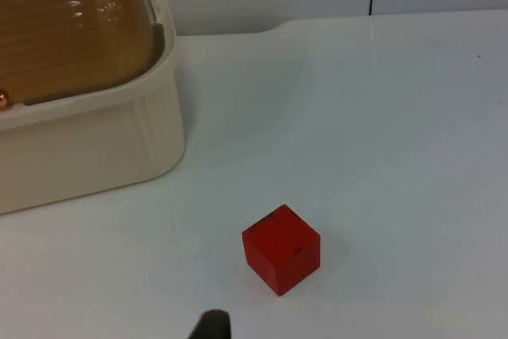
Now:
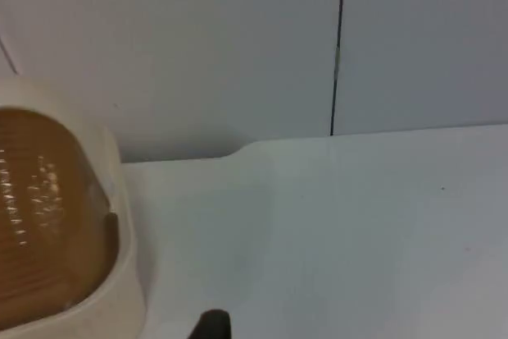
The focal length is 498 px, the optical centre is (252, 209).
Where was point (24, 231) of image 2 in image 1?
[78, 5]
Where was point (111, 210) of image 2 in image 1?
[157, 22]
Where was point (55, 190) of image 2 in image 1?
out of view
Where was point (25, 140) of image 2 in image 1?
out of view
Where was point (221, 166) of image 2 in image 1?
[259, 40]
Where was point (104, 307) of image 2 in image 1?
[147, 97]
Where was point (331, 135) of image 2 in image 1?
[369, 14]
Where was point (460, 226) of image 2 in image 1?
[494, 85]
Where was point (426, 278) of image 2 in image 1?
[457, 125]
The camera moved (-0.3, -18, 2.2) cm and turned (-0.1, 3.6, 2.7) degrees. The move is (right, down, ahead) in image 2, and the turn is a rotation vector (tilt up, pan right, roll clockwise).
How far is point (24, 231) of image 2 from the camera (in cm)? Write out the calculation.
Match in image 1: (78, 5)
Lens distortion: small
Without the rotation = (78, 5) rotated by (0.1, -3.6, -2.7) degrees = (32, 8)
Parallax in y = 8 − 231 = -223 px
Pixels from centre = 8 − 209 = -201 px
Depth = (focal length × move down − pixels from centre × move ahead) ÷ parallax = (498 × (-18) − (-201) × 2.2) ÷ (-223) = (-8964 − (-442.2)) ÷ (-223) = -8521.8 ÷ (-223) = 38.2 cm
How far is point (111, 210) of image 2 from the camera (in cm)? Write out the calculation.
Match in image 1: (157, 22)
Lens distortion: small
Without the rotation = (157, 22) rotated by (0.1, -3.6, -2.7) degrees = (115, 24)
Parallax in y = 24 − 210 = -186 px
Pixels from centre = 24 − 209 = -185 px
Depth = (focal length × move down − pixels from centre × move ahead) ÷ parallax = (498 × (-18) − (-185) × 2.2) ÷ (-186) = (-8964 − (-407)) ÷ (-186) = -8557 ÷ (-186) = 46.0 cm
